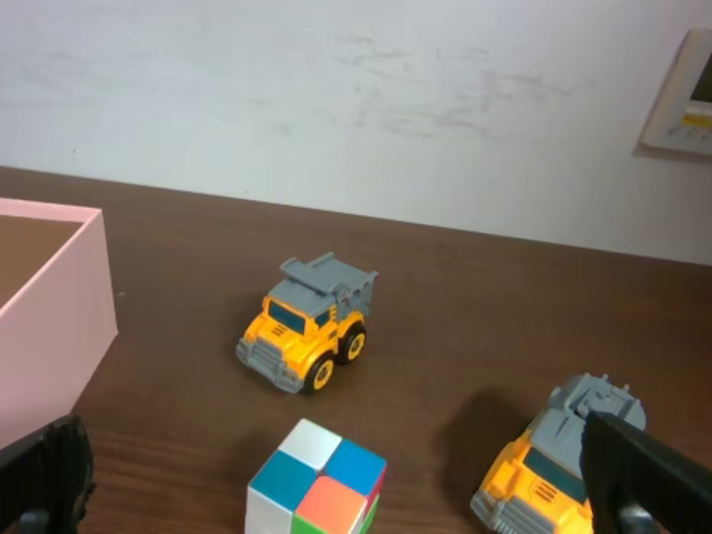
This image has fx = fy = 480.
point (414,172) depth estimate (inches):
24.0
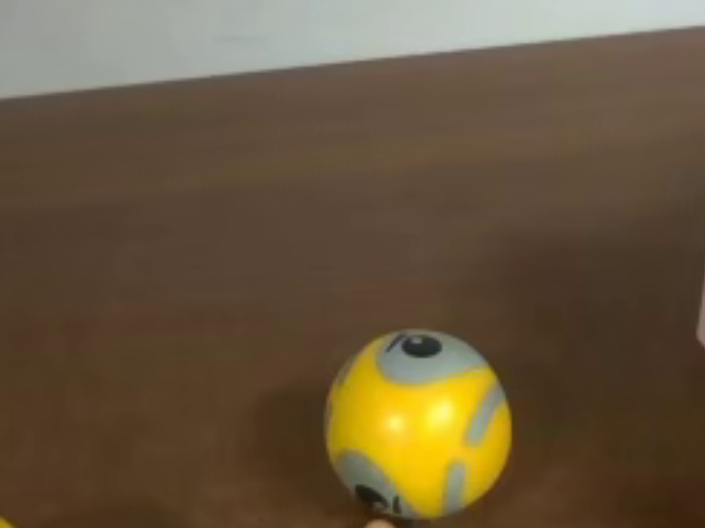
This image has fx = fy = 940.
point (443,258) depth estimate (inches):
16.6
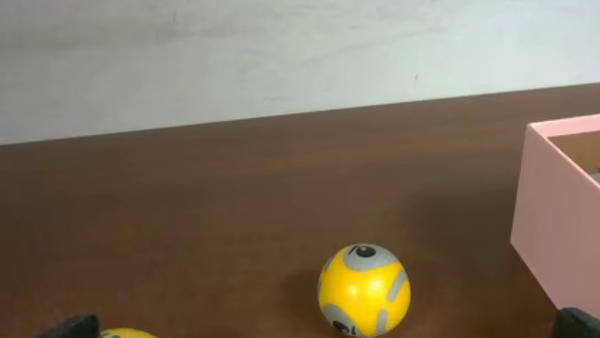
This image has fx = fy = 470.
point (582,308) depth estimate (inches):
10.4
